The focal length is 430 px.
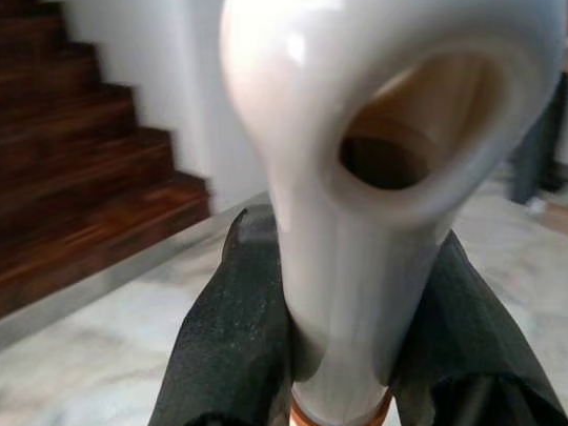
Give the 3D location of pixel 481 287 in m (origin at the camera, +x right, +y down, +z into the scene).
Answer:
(0.031, 0.012, 0.067)

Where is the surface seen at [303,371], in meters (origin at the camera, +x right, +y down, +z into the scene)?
(0.003, 0.027, 0.073)

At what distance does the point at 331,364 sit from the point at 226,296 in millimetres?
20

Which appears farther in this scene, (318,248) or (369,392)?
(369,392)

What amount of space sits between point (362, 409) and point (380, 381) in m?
0.012

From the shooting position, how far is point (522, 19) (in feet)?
0.147

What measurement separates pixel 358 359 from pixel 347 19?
0.048m

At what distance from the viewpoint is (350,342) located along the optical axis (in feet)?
0.206

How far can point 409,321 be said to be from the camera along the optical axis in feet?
0.210

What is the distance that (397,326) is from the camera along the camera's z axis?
0.204ft

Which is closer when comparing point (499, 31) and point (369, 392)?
point (499, 31)

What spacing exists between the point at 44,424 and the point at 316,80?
112.6cm

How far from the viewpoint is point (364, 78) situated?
4.7cm

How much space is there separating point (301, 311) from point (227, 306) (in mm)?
11

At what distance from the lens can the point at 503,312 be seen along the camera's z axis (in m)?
0.063

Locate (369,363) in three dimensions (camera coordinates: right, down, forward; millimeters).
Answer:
(13, 23, 67)

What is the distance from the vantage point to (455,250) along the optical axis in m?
0.074

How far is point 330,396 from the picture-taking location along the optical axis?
7.7 centimetres

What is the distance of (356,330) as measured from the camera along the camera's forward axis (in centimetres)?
6.1

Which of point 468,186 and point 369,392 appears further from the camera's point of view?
point 369,392

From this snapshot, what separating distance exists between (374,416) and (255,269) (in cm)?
4.2
